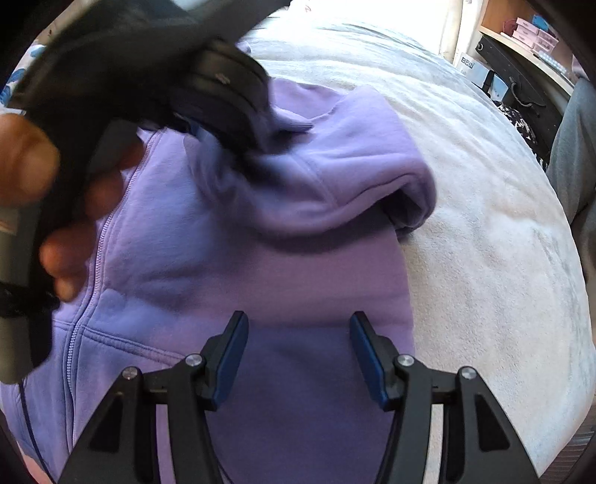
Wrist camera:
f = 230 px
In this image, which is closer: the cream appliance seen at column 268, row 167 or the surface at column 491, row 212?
There isn't a cream appliance in this view.
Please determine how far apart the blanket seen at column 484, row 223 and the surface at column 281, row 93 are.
24.8 centimetres
